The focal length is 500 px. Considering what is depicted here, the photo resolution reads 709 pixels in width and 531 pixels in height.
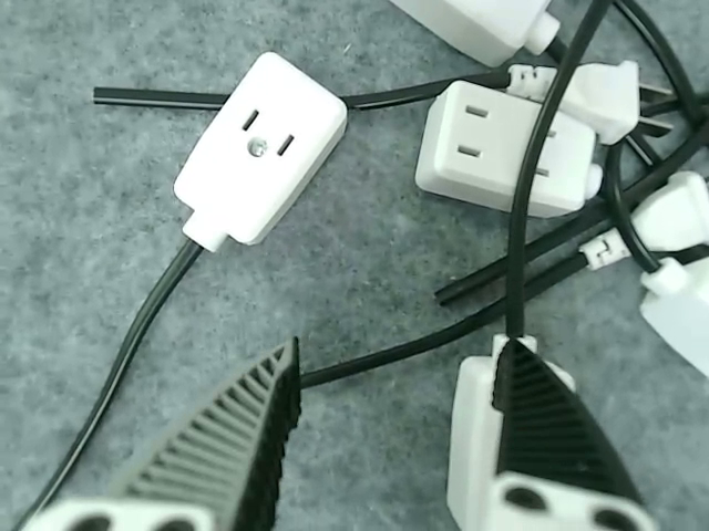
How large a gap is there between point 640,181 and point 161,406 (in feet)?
0.469

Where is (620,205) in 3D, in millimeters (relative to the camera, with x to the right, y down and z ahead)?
(75, -15, 138)

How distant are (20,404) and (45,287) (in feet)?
0.105

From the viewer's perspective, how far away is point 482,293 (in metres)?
0.139

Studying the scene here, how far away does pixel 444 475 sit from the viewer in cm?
14.4

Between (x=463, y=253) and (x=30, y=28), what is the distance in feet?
0.418

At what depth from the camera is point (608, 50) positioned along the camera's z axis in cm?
14.3

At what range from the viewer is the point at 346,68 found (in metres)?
0.135

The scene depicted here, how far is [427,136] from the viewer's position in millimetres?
133

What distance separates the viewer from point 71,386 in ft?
0.440

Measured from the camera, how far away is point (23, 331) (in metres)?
0.132

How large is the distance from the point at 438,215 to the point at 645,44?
3.04 inches

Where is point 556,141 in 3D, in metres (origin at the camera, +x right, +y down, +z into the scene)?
(0.054, -0.030, 0.127)

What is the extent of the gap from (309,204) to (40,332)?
7.8 centimetres

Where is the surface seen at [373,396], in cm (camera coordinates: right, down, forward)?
(0.8, 3.8, 14.0)

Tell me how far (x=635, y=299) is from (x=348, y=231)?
0.279ft

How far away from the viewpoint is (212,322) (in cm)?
13.6

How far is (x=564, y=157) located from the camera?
0.425 feet
